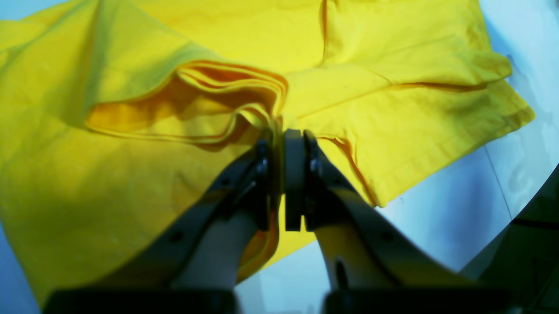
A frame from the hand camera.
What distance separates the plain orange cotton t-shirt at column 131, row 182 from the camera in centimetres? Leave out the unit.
14.8

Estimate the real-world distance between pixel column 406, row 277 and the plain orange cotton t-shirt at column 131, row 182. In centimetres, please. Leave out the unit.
15.7

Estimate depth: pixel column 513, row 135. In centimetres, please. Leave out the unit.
27.3

